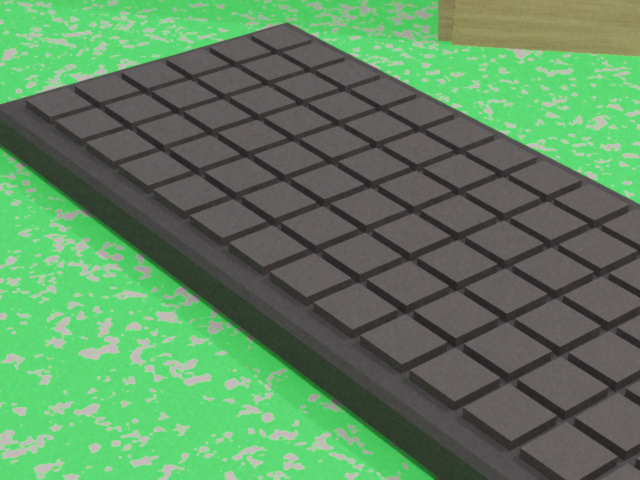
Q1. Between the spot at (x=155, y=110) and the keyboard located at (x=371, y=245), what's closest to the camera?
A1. The keyboard located at (x=371, y=245).

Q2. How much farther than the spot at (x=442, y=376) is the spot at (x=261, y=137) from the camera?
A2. Approximately 4.2 in.

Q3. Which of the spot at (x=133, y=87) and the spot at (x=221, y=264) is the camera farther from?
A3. The spot at (x=133, y=87).

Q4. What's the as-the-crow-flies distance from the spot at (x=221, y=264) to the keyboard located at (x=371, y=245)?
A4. Approximately 1.7 in.

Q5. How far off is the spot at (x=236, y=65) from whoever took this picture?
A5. Approximately 20.4 in.

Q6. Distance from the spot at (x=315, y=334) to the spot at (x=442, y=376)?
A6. Approximately 1.5 in.

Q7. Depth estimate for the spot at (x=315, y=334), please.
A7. Approximately 14.9 in.

